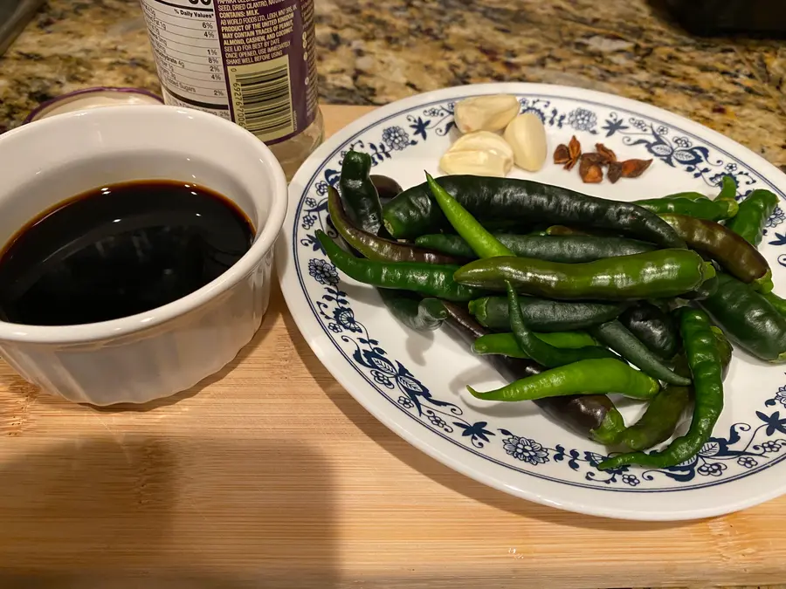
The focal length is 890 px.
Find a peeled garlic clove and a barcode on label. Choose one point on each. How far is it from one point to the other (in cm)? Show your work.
Peeled garlic clove: pixel (475, 163), depth ~ 35.4 cm
Barcode on label: pixel (264, 99), depth ~ 32.4 cm
Difference across the image ~ 8.2 cm
Depth difference = 35.4 - 32.4 = 3.0 cm
Total distance = sqrt(difference across the image**2 + depth difference**2) = sqrt(8.2**2 + 3.0**2) = 8.7 cm
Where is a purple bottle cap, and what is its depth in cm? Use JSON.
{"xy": [93, 100], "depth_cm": 39.9}
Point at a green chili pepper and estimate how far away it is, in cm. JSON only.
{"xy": [522, 207], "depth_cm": 31.2}
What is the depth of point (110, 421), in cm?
28.5
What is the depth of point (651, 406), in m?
0.283
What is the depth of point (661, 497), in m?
0.256
